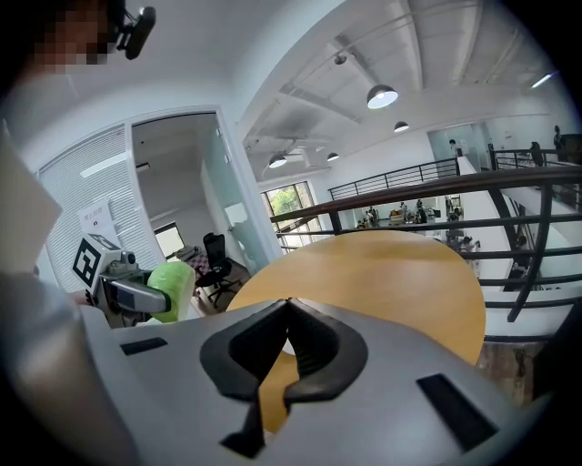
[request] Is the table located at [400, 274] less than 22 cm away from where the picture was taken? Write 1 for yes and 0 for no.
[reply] 0
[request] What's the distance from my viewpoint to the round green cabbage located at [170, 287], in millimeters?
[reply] About 134 mm.
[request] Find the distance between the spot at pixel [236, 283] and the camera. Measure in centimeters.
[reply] The camera is 217.2 cm from the spot at pixel [236, 283].
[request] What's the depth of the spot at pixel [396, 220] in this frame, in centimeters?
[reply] Roughly 389.6 cm.
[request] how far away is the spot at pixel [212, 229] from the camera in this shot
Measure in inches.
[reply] Approximately 129.6 in.
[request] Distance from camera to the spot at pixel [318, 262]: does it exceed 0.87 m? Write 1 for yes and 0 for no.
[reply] 0
